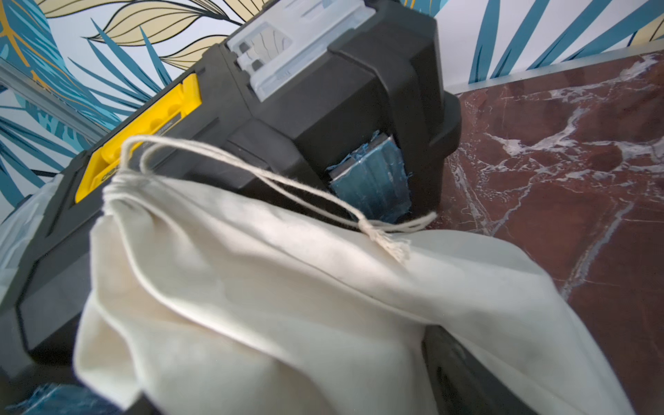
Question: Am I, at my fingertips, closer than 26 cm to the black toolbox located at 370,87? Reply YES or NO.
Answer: YES

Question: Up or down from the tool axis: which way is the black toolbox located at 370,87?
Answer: up

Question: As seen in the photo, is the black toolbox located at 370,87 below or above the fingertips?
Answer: above

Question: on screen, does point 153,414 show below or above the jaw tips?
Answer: below

